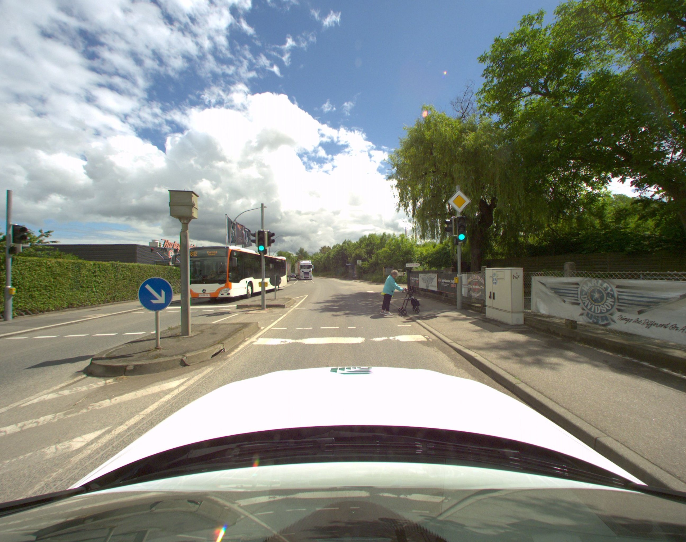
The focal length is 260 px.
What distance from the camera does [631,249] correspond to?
1230 cm

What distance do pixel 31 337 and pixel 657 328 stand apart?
42.2 ft

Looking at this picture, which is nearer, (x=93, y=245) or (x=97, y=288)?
(x=97, y=288)

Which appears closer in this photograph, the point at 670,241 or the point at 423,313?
the point at 423,313

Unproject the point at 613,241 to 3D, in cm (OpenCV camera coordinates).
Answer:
(1321, -137, 1274)

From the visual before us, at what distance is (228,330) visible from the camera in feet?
19.5

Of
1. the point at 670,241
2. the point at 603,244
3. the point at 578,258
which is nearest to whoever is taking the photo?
the point at 670,241

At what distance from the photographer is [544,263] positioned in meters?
16.3

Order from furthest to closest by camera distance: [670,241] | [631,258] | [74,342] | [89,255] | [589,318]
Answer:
[89,255]
[631,258]
[670,241]
[74,342]
[589,318]

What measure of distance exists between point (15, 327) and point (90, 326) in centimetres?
187

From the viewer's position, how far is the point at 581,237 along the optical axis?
1383 centimetres

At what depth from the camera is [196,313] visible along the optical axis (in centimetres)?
997

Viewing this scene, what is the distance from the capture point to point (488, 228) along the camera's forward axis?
2011 cm

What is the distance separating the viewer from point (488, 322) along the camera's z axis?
650 cm

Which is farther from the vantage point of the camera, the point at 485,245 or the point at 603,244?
the point at 485,245

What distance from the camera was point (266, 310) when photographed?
33.5ft

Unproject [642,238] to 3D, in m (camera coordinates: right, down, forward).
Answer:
(13.62, -1.42, 11.86)

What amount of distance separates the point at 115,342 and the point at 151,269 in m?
11.3

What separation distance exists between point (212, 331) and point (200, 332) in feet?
0.82

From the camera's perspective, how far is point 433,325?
6614 mm

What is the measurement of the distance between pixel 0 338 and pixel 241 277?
859 cm

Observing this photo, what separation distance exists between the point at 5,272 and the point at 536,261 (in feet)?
82.6

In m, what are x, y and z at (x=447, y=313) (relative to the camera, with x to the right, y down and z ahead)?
(3.17, 1.37, 8.14)
